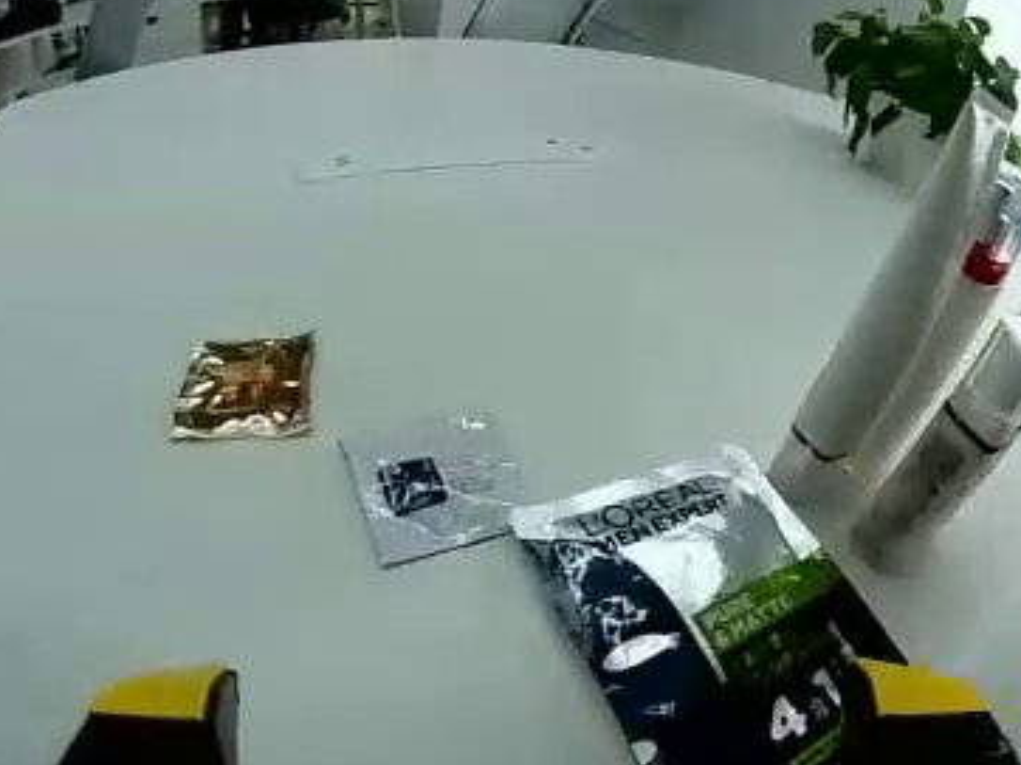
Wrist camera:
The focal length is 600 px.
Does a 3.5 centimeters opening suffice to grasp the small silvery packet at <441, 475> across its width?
no
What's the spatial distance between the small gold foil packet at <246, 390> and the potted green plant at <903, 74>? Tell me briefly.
roughly 89.5 centimeters
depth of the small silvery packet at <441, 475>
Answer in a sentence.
The small silvery packet at <441, 475> sits about 23.1 centimeters away.
